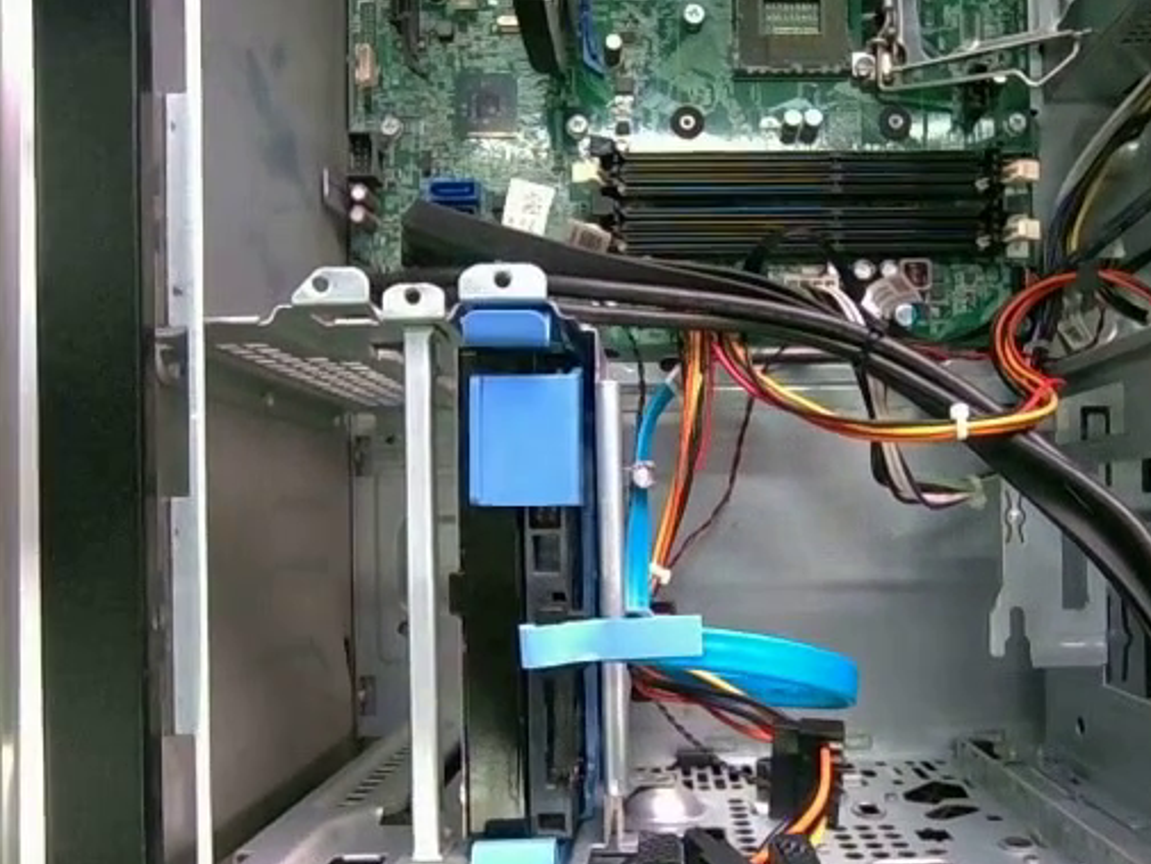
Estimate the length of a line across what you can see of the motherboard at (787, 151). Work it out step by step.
Physical size ≈ 24.0 cm
Edge pixels: (349, 151), (1031, 151)
Size in the image = 1031 - 349 = 682 px
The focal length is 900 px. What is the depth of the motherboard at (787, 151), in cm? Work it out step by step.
Distance from the camera = focal length × physical size / size in the image = 900 × 24.0 / 682 = 31.7 cm
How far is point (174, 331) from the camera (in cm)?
16.8
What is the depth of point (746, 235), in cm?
31.7
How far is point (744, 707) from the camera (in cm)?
21.8
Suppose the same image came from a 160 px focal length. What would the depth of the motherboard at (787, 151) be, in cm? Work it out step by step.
Distance from the camera = focal length × physical size / size in the image = 160 × 24.0 / 682 = 5.6 cm
